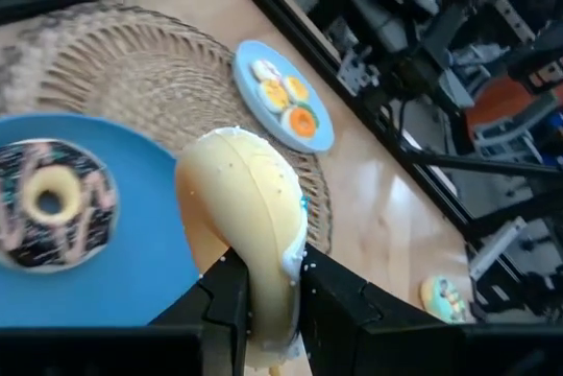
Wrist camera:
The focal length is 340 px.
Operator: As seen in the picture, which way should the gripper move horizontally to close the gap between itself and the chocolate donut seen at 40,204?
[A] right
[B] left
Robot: B
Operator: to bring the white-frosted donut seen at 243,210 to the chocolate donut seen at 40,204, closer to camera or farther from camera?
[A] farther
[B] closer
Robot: A
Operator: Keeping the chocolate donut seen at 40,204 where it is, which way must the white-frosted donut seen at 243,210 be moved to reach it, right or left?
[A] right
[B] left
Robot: B
